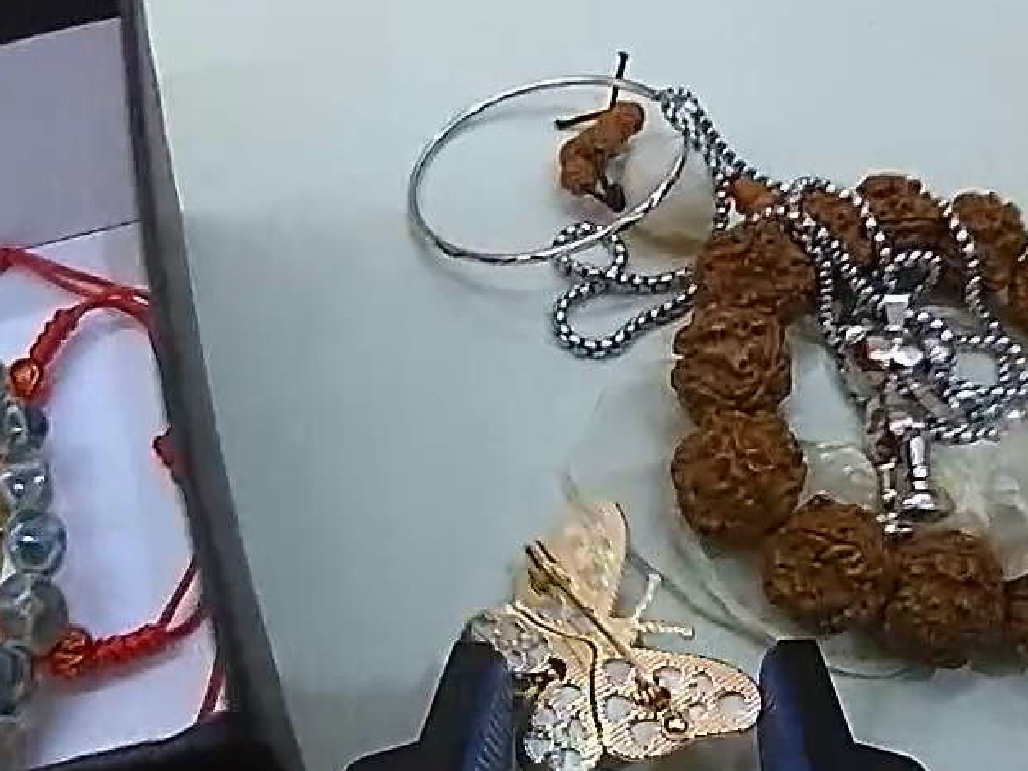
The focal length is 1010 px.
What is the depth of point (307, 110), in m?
0.179
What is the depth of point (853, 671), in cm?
13.5
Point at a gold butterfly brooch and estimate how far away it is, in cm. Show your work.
Position in the image: (620, 661)
Edge pixels: (561, 526), (651, 760)
Size in the image = √((651 - 561)² + (760 - 526)²) = 251 px
Real size ≈ 3.4 cm
Depth = focal length · real size / size in the image = 1010 · 3.4 / 251 = 13.7 cm
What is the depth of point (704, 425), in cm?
14.0
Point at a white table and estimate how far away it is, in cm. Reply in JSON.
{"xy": [784, 23], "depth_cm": 21.5}
